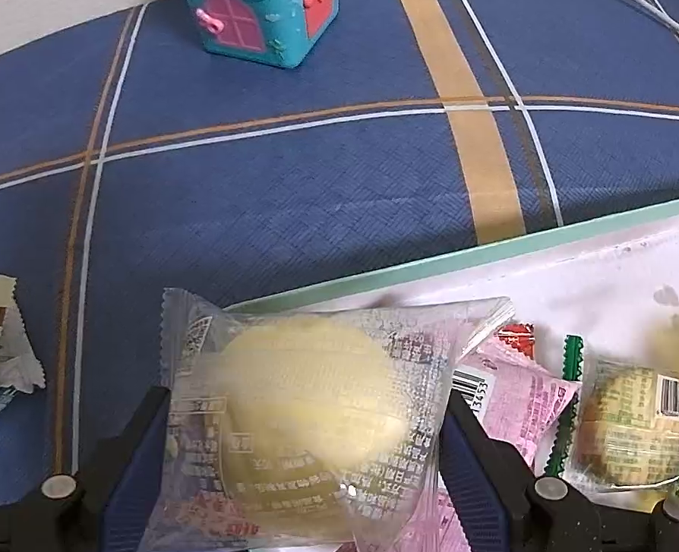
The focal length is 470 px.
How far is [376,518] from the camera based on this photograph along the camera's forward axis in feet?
0.328

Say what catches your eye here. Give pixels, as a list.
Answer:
- clear-wrapped round cake [307,412]

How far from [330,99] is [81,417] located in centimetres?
20.7

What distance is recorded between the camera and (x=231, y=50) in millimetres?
256

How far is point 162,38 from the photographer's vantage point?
0.906 feet

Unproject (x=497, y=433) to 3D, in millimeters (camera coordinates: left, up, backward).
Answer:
(-49, -48, -132)

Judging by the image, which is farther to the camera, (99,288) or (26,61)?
(26,61)

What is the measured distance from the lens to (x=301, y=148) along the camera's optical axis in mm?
232

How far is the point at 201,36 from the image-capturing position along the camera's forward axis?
0.252 metres

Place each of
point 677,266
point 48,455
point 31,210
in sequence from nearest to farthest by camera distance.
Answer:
1. point 48,455
2. point 677,266
3. point 31,210

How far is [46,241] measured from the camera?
8.57 inches

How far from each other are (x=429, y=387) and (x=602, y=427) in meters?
0.100

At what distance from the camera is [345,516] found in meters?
0.099

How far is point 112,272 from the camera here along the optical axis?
20.9 centimetres

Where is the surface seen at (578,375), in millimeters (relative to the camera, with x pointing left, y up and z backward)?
(-98, -40, -169)

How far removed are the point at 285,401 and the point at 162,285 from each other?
129mm

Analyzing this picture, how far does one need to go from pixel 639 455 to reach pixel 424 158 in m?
0.170

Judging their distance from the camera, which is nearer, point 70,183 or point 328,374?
point 328,374
